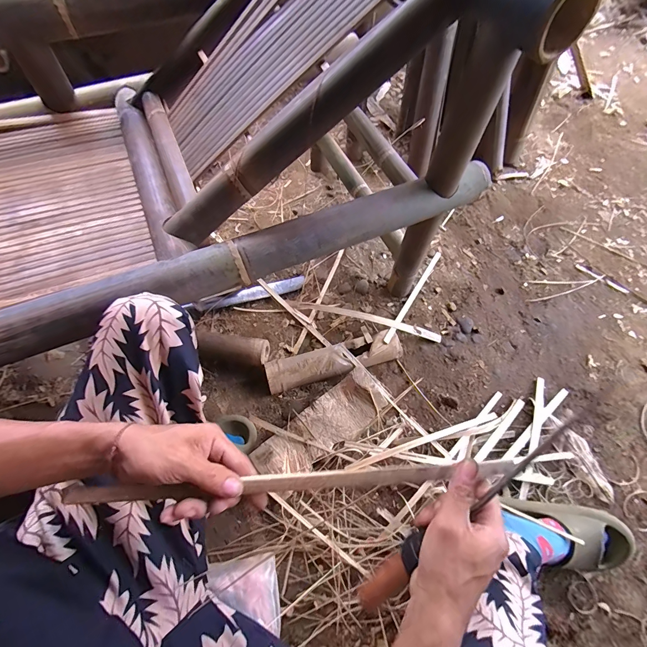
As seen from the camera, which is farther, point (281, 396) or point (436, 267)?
point (436, 267)

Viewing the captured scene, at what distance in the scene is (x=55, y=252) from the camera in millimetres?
502

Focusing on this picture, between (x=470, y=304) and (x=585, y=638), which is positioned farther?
(x=470, y=304)

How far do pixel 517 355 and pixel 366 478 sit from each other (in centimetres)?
65.8

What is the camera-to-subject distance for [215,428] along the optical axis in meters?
0.33

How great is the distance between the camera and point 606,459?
2.277ft

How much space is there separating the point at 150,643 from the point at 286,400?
435 mm

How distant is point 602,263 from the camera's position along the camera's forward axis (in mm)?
925

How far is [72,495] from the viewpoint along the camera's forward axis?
29.8 centimetres

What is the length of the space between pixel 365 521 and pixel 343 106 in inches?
27.41

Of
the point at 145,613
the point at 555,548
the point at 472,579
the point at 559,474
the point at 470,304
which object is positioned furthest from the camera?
the point at 470,304

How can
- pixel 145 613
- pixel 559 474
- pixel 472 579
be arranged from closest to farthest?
1. pixel 472 579
2. pixel 145 613
3. pixel 559 474

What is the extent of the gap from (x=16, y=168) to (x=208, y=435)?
63.4cm

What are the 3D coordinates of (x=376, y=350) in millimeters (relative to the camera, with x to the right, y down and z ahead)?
(122, 62, 748)

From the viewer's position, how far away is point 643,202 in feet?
3.40

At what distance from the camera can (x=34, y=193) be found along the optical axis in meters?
0.55

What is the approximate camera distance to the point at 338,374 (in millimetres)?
748

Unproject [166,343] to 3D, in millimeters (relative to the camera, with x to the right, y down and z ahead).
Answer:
(-191, 24, 396)

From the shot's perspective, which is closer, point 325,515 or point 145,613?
point 145,613

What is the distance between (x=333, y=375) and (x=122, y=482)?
0.49 meters

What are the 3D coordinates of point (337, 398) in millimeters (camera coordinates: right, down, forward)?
(29, 159, 691)

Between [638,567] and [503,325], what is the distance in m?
0.52

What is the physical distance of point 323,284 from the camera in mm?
863
